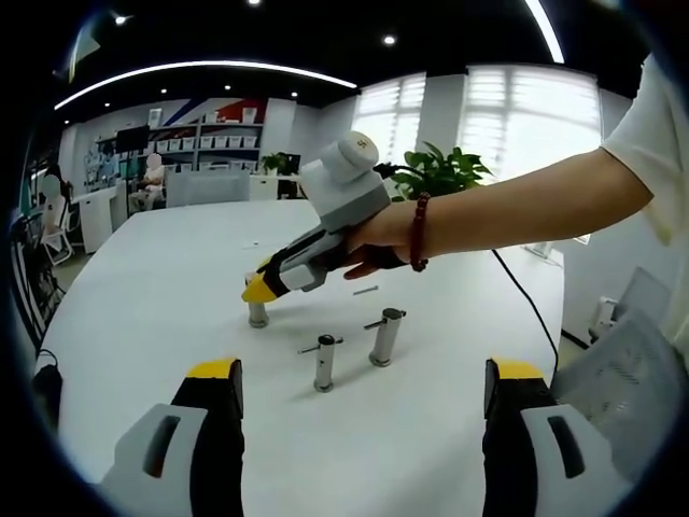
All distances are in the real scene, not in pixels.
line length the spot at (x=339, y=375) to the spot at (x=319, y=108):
602.5 cm
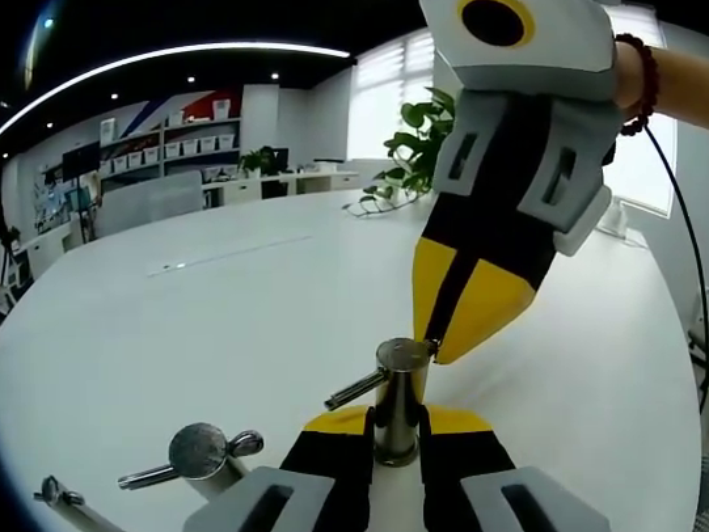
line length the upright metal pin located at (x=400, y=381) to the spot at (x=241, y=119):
542.7 cm
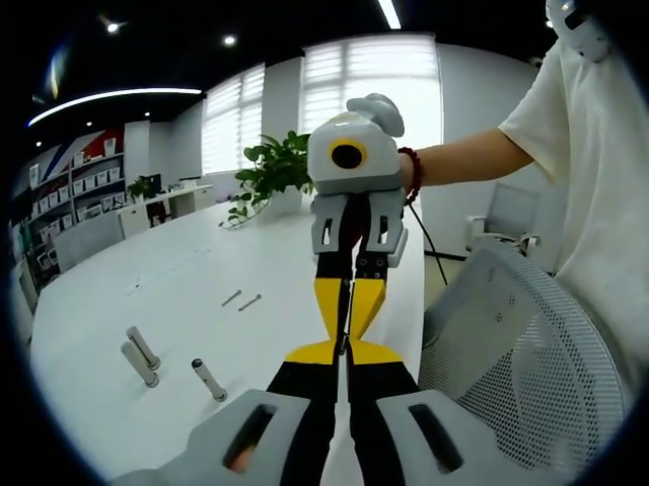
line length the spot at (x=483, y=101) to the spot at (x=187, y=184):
430.3 cm
